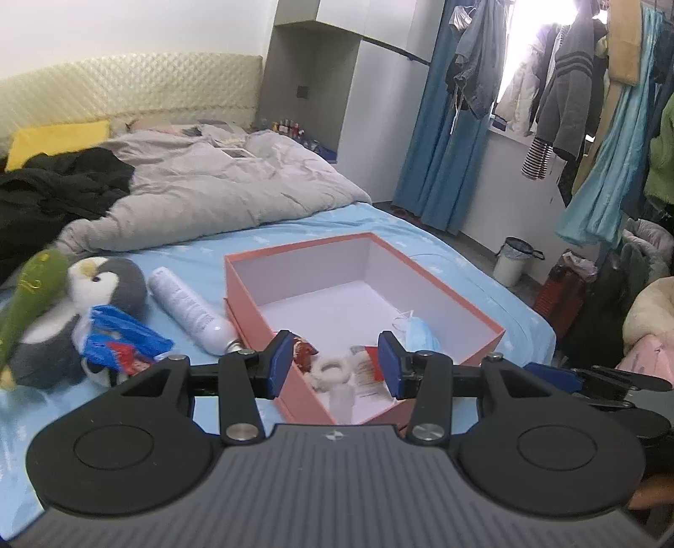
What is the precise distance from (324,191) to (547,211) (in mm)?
1700

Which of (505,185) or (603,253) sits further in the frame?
(505,185)

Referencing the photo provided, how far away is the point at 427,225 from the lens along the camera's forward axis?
2.482m

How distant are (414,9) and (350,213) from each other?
1.780 m

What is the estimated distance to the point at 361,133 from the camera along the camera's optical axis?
6.679 ft

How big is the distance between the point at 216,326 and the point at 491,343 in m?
0.398

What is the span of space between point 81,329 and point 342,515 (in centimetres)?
40.0

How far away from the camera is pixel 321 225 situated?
0.874 meters

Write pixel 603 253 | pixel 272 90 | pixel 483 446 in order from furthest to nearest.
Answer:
1. pixel 272 90
2. pixel 603 253
3. pixel 483 446

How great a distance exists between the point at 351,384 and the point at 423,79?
237.5 centimetres

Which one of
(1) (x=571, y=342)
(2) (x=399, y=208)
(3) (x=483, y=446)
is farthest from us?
(2) (x=399, y=208)

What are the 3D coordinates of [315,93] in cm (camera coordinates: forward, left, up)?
(201.1, 15.2, 121.6)

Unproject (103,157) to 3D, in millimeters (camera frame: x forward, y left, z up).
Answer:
(742, 727, 335)

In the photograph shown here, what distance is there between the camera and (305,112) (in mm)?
2130

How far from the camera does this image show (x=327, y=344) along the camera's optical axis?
514 millimetres

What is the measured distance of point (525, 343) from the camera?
590 mm

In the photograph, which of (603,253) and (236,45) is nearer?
(603,253)

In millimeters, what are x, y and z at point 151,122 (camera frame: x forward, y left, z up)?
(1473, 1079, 828)

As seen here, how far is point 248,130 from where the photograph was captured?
6.206 ft

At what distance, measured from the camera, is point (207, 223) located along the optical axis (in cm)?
69.1

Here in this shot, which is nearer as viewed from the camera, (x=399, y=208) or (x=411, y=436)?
(x=411, y=436)

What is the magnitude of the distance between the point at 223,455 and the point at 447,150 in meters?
2.411

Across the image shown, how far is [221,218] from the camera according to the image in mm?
710
